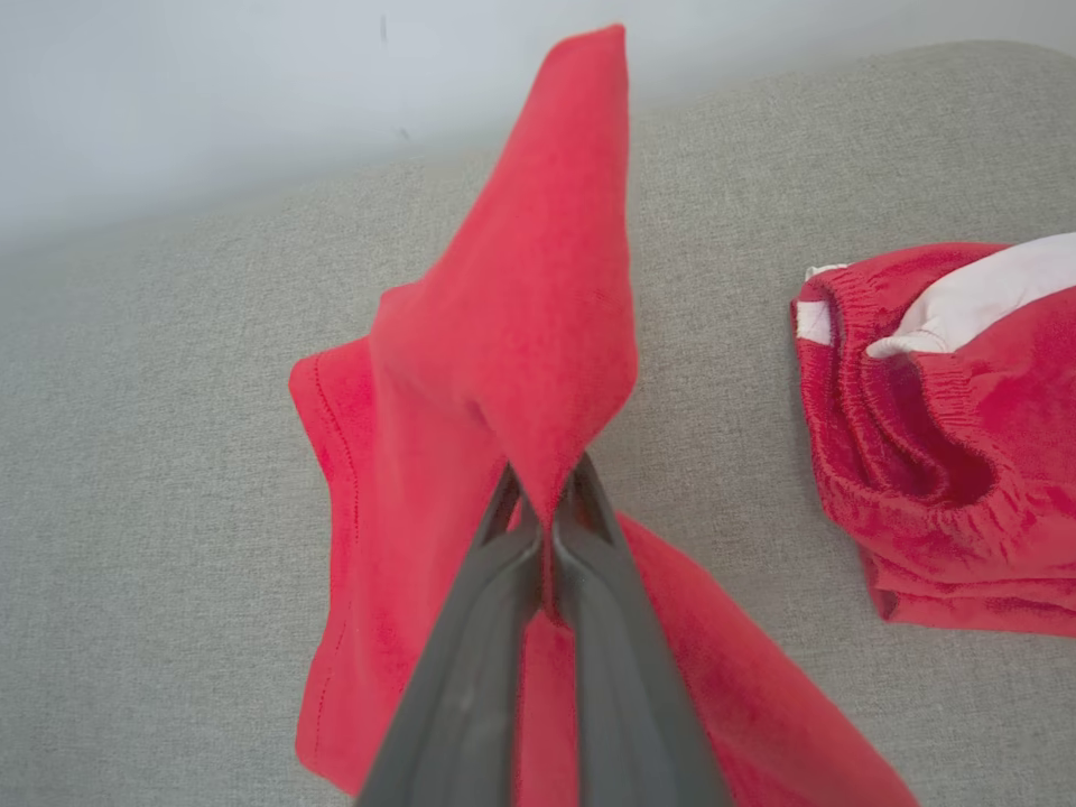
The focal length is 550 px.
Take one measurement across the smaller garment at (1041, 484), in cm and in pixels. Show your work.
Real size ≈ 14.6 cm
Endpoints: (1022, 245), (1054, 633)
Apparent size = √((1054 − 1022)² + (633 − 245)²) = 389 px
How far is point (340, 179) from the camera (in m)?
0.346
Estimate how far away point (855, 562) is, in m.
0.210
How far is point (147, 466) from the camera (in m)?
0.282
